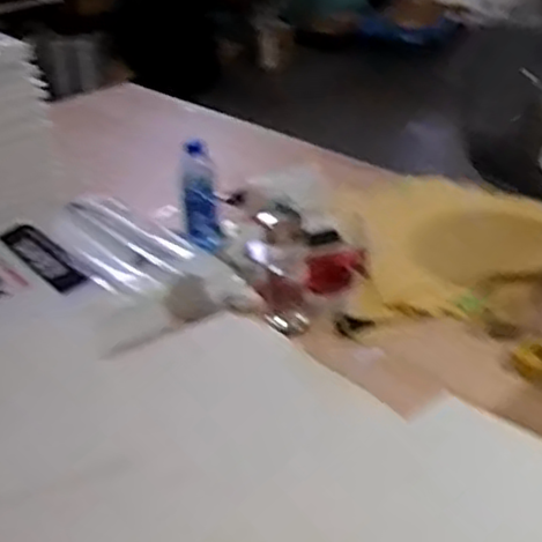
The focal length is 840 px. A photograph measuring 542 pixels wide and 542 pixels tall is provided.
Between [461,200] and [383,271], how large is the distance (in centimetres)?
20.7

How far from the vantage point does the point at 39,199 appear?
1593mm

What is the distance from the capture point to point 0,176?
1565 millimetres

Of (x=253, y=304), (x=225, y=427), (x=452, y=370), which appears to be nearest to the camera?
(x=225, y=427)

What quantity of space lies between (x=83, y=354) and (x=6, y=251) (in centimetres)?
41.3

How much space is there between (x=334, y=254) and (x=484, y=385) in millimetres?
348

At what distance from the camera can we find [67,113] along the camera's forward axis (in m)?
2.236

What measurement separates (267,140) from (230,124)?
4.20 inches

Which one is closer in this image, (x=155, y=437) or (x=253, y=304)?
(x=155, y=437)

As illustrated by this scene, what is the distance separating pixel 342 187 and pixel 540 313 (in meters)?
0.495

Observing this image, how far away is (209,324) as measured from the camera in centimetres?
122.9

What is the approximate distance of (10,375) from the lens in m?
1.196

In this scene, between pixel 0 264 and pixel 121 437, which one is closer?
pixel 121 437

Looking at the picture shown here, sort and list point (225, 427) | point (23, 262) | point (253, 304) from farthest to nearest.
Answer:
1. point (23, 262)
2. point (253, 304)
3. point (225, 427)

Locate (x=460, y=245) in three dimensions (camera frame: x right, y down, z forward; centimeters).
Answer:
(37.7, -5.1, 166.5)

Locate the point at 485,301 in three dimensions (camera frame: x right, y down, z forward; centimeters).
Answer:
(33.8, 4.7, 132.1)

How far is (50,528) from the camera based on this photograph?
912mm

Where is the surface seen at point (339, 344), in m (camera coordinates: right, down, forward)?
(0.103, 0.111, 1.272)

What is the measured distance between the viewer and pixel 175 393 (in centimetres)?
104.8

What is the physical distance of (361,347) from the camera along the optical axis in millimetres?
1234

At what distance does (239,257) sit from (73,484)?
634 millimetres

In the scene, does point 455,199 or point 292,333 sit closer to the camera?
point 292,333

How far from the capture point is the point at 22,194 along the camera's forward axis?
1580 millimetres
